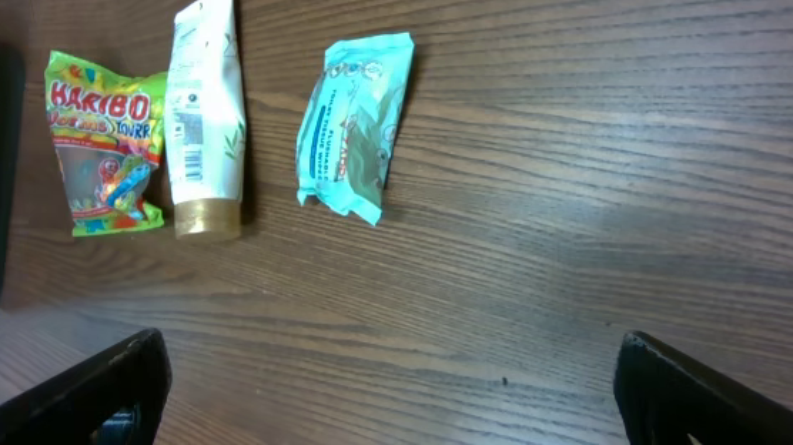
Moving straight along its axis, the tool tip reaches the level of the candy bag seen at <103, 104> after 34.9 cm.
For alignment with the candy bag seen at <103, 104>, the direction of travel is left.
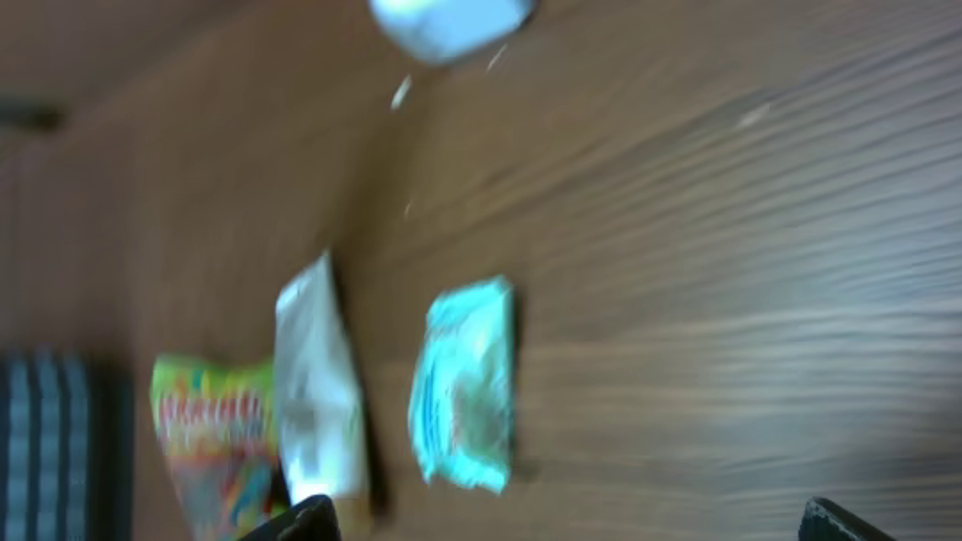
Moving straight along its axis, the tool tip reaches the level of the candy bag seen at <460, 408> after 21.8 cm.
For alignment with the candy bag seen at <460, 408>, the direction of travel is left.
